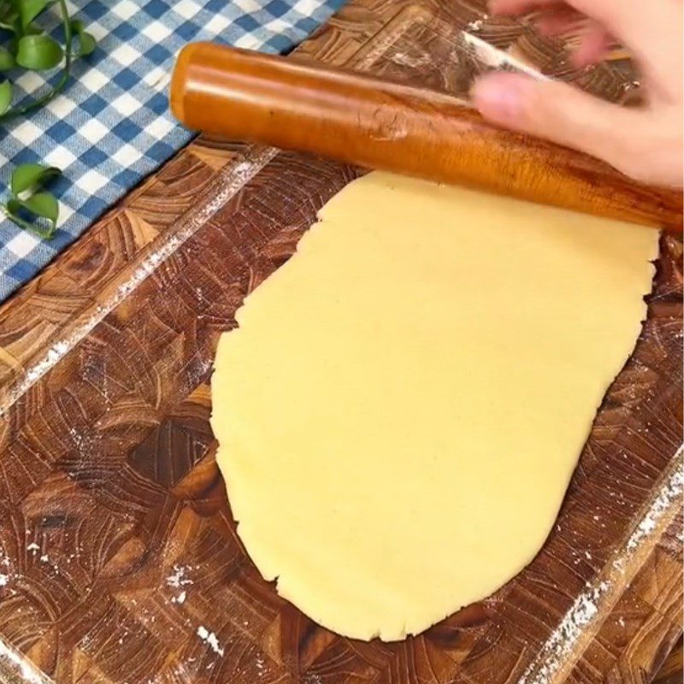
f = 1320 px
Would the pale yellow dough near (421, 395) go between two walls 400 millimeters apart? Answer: Yes.
